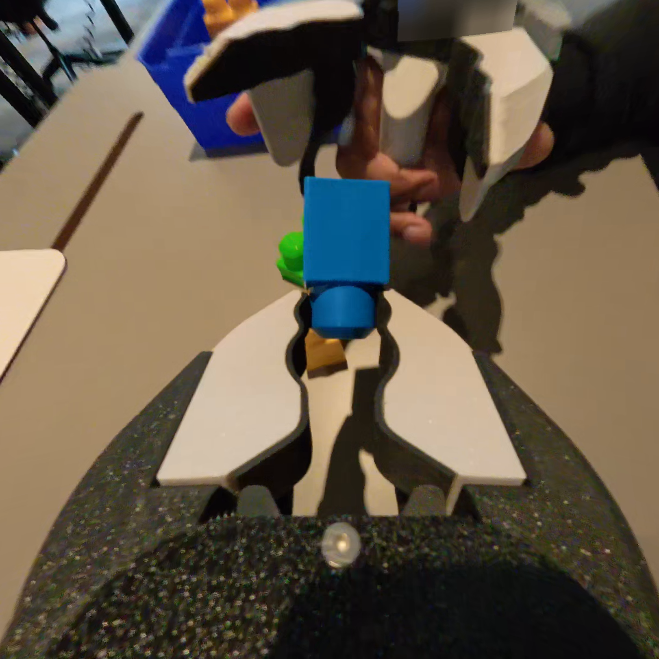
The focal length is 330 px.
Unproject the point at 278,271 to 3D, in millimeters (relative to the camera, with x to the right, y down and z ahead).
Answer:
(-46, -54, 304)

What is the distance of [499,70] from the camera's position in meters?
0.097

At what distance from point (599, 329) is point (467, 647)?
0.853 feet

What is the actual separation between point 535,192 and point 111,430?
41.3 centimetres

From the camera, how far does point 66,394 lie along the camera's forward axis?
0.283 meters

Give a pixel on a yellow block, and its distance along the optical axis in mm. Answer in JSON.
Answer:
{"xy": [325, 355], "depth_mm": 239}

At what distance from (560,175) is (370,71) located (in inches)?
9.37

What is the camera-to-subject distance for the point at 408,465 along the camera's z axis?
6.9 centimetres

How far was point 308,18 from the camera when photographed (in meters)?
0.124

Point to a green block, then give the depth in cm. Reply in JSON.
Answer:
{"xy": [291, 255], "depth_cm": 26.2}

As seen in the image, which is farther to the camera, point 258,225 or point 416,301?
point 258,225

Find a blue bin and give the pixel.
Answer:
(179, 83)

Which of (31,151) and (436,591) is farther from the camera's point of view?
(31,151)

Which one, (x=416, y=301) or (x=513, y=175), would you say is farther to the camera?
(x=513, y=175)

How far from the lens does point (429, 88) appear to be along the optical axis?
149 millimetres

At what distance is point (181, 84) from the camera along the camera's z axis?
33.6 centimetres

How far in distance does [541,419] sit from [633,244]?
27.9cm

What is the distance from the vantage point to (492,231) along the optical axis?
0.922 ft

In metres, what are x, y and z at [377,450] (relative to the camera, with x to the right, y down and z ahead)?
(0.011, 0.028, 0.075)

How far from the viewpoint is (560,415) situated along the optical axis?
20.7 centimetres
